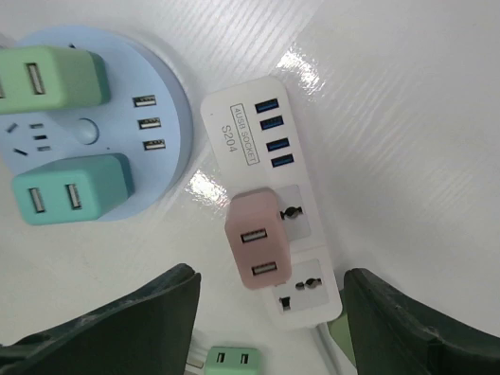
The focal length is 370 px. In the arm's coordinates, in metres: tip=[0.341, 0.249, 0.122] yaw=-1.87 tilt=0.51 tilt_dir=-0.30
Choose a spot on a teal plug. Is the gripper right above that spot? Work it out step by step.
Teal plug: at (69, 189)
Where the gripper would land: (271, 241)
Offset right in the picture ≈ -0.093 m
Offset up in the picture ≈ 0.024 m
Picture right, in the arm's axes = (cos(yaw), sin(yaw)) = (cos(-1.87), sin(-1.87)) = (-0.295, -0.956)
Picture up, in the arm's axes = (-sin(yaw), cos(yaw)) = (0.956, -0.295)
Move = offset right * picture right + offset up * picture up = -0.093 * (-0.295, -0.956) + 0.024 * (0.956, -0.295) = (0.050, 0.082) m
Target = tip + move = (0.341, 0.249) + (0.050, 0.082) = (0.391, 0.331) m
Length of the move = sqrt(0.050^2 + 0.082^2) = 0.096 m
Lined up (within 0.02 m)? 0.096 >= 0.02, so no
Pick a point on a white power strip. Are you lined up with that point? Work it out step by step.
White power strip: at (248, 120)
Where the gripper would land: (271, 241)
Offset right in the picture ≈ -0.013 m
Offset up in the picture ≈ 0.052 m
Picture right, in the arm's axes = (cos(yaw), sin(yaw)) = (cos(-1.87), sin(-1.87)) = (-0.295, -0.956)
Picture up, in the arm's axes = (-sin(yaw), cos(yaw)) = (0.956, -0.295)
Move = offset right * picture right + offset up * picture up = -0.013 * (-0.295, -0.956) + 0.052 * (0.956, -0.295) = (0.054, -0.003) m
Target = tip + move = (0.341, 0.249) + (0.054, -0.003) = (0.395, 0.246) m
Length of the move = sqrt(0.054^2 + (-0.003)^2) = 0.054 m
Lined up (within 0.02 m)? 0.054 >= 0.02, so no
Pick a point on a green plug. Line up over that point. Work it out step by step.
Green plug: at (31, 78)
Where the gripper would land: (271, 241)
Offset right in the picture ≈ -0.100 m
Offset up in the picture ≈ 0.072 m
Picture right, in the arm's axes = (cos(yaw), sin(yaw)) = (cos(-1.87), sin(-1.87)) = (-0.295, -0.956)
Picture up, in the arm's axes = (-sin(yaw), cos(yaw)) = (0.956, -0.295)
Move = offset right * picture right + offset up * picture up = -0.100 * (-0.295, -0.956) + 0.072 * (0.956, -0.295) = (0.098, 0.074) m
Target = tip + move = (0.341, 0.249) + (0.098, 0.074) = (0.439, 0.323) m
Length of the move = sqrt(0.098^2 + 0.074^2) = 0.123 m
Lined up to begin with (within 0.02 m)? 0.123 >= 0.02, so no
